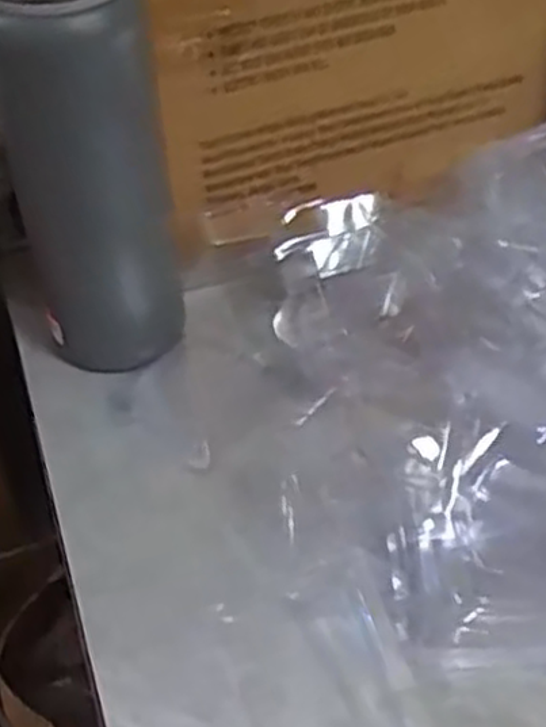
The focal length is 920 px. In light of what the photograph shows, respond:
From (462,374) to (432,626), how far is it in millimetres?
137

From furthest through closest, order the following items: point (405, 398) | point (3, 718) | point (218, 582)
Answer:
point (3, 718), point (405, 398), point (218, 582)

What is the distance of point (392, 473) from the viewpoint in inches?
18.93

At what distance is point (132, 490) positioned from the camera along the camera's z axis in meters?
0.493

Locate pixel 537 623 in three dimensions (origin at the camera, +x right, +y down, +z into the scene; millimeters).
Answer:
(117, 116, 417)

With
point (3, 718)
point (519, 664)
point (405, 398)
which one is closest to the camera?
point (519, 664)

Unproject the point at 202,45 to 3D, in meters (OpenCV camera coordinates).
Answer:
(-0.040, -0.181, 0.524)

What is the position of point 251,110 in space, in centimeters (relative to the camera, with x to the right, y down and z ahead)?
(-1.3, -15.4, 56.3)

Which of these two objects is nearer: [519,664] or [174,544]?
[519,664]

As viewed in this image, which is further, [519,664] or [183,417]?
[183,417]

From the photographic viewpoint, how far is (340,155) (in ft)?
2.008

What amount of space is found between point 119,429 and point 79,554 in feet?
0.274

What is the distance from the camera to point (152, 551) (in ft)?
1.534

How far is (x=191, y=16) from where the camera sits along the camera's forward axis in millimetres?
508

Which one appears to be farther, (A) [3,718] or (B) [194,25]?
(A) [3,718]

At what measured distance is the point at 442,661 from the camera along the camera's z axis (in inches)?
16.34

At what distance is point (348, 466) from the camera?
0.489 metres

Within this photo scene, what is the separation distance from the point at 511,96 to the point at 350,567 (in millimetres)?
353

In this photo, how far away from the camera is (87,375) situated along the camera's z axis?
551 mm

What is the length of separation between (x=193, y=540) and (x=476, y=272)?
0.214m

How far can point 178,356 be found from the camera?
21.64 inches

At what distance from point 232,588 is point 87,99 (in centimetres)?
24.5

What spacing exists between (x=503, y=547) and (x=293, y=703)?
122 millimetres
